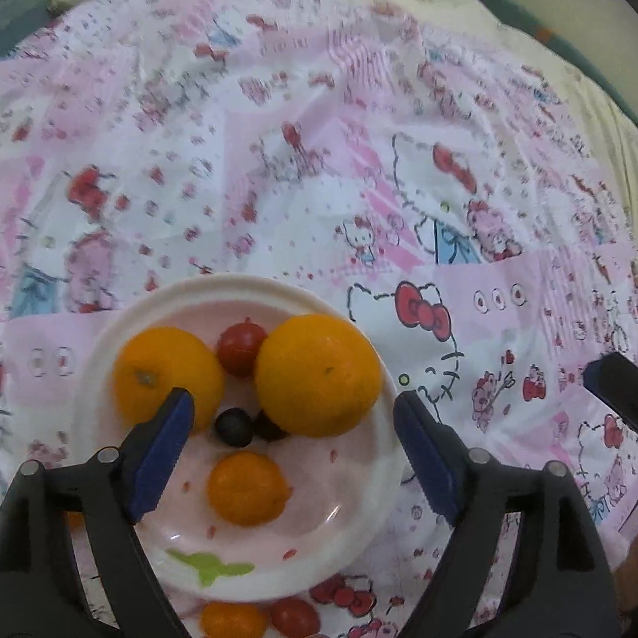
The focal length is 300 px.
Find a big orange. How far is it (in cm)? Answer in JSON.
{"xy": [318, 374], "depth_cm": 13.4}
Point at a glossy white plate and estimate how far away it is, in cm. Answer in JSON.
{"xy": [355, 535], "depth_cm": 14.0}
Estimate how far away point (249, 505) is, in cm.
13.4
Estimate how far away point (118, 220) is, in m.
0.183
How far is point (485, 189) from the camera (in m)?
0.235
